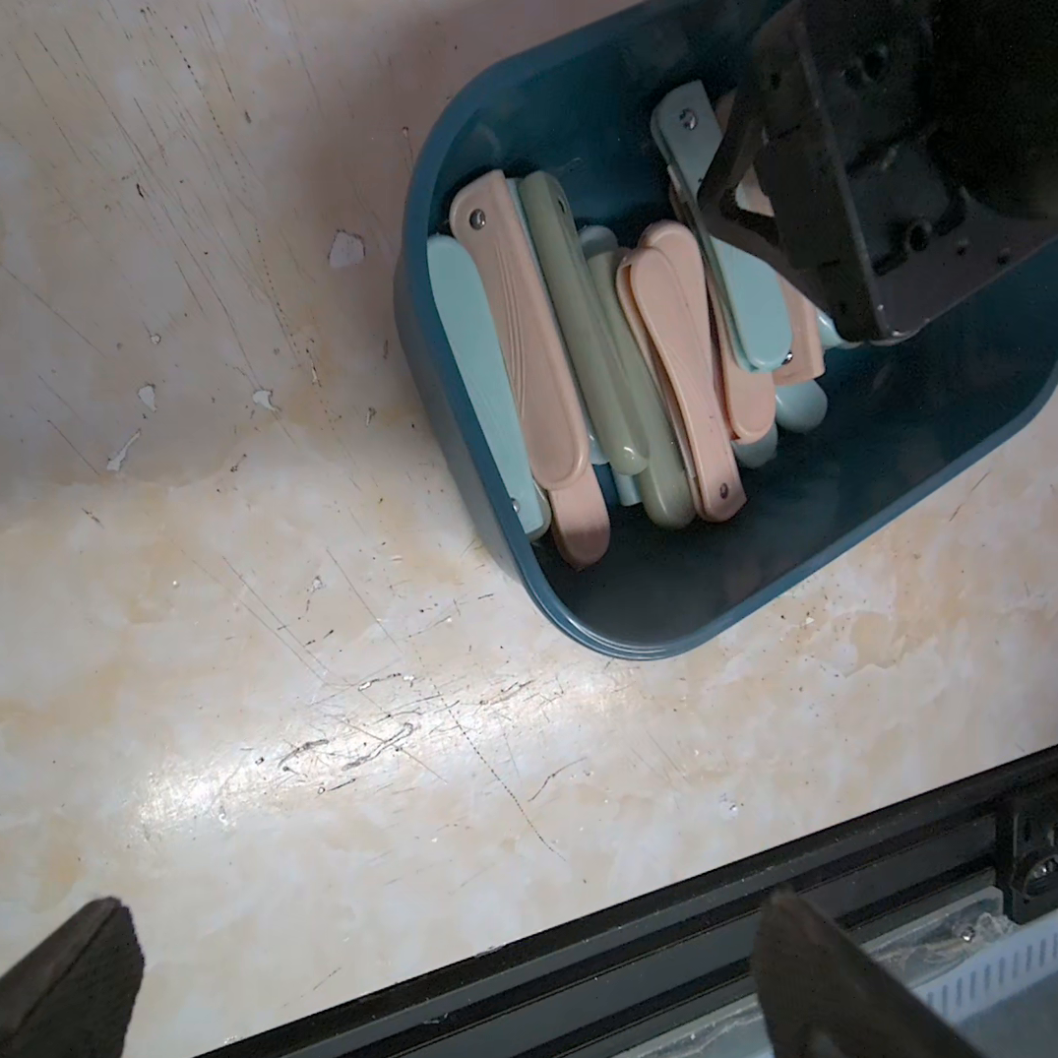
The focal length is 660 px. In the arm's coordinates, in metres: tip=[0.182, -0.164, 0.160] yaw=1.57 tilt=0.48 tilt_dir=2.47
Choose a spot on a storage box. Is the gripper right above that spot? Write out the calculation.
Storage box: pixel (639, 632)
Going straight down, the gripper lands at: (306, 685)
Gap right in the picture ≈ 0.095 m
Gap up in the picture ≈ 0.023 m
Picture right, in the arm's axes = (cos(yaw), sin(yaw)) = (cos(1.57), sin(1.57)) = (0.001, 1.000)
Picture up, in the arm's axes = (-sin(yaw), cos(yaw)) = (-1.000, 0.001)
Move = gap right × picture right + gap up × picture up = 0.095 × (0.001, 1.000) + 0.023 × (-1.000, 0.001) = (-0.023, 0.095) m
New position = tip + move = (0.182, -0.164) + (-0.023, 0.095) = (0.159, -0.069) m
Distance to move = √((-0.023)² + 0.095²) = 0.098 m
Lined up (within 0.02 m)? 0.098 ≥ 0.02, so no
